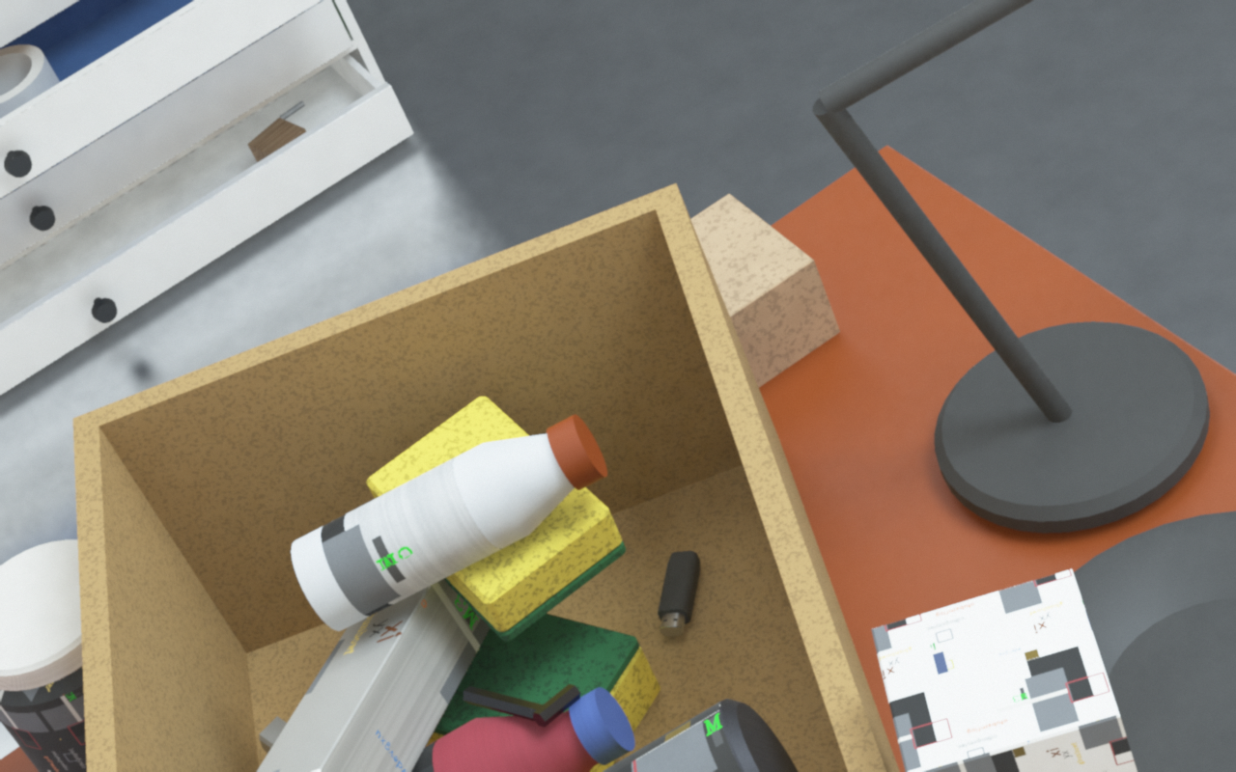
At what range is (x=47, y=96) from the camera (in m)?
2.550

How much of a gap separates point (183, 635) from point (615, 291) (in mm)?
255

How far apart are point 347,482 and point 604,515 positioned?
169mm

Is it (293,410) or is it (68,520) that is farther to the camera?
(68,520)

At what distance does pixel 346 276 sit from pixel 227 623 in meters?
1.489

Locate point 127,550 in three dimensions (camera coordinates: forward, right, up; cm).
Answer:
(116.2, -22.0, -7.4)

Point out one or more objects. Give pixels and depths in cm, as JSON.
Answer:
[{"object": "bottle", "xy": [442, 521], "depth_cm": 110.1}, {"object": "plug", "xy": [679, 592], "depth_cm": 121.8}]

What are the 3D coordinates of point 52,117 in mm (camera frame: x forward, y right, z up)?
(2562, -558, 266)

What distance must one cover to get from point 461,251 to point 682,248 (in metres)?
1.585

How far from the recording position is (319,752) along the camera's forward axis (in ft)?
3.462

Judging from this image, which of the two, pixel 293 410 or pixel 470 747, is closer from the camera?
pixel 470 747

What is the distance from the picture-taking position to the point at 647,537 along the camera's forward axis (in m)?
1.267

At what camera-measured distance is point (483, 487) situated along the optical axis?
1097 millimetres

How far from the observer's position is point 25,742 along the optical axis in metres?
1.217

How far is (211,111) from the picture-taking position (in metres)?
2.839

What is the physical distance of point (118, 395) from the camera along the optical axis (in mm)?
2733

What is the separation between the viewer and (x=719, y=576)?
123.3 cm
